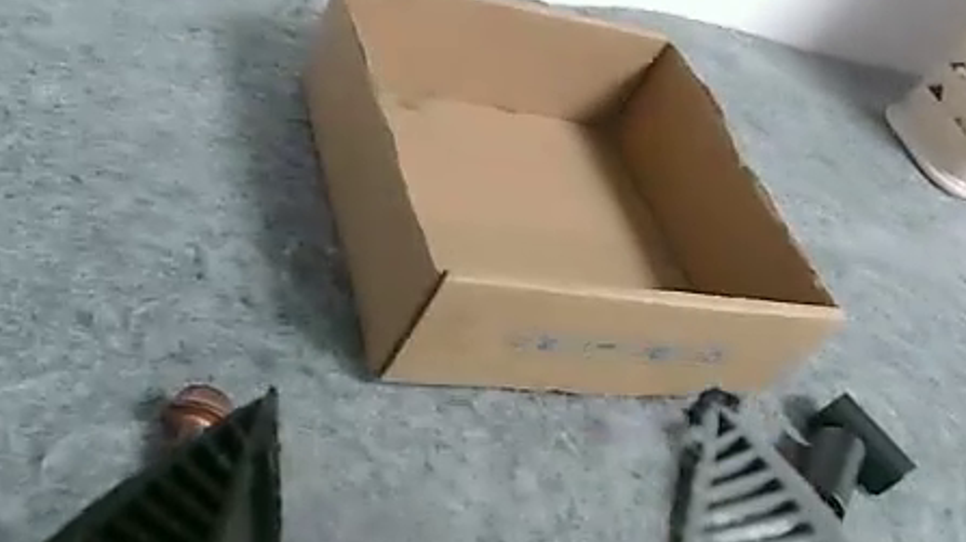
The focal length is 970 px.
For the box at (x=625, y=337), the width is 6.5 inches.
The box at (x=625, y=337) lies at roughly 11.8 inches from the camera.
